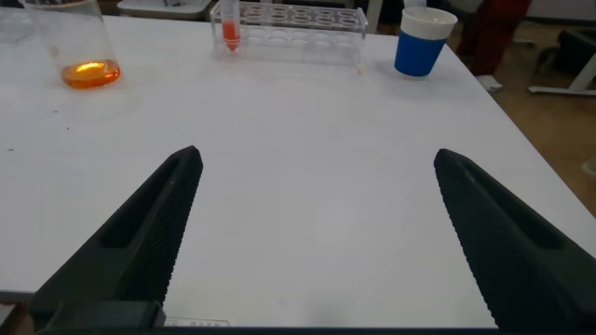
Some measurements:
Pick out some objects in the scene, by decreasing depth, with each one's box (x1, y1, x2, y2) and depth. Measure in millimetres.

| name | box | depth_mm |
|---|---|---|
| clear test tube rack | [210, 2, 368, 73] | 485 |
| plastic centrifuge tube | [220, 0, 240, 51] | 462 |
| blue paper cup | [395, 7, 457, 78] | 426 |
| clear plastic beaker | [20, 0, 121, 88] | 368 |

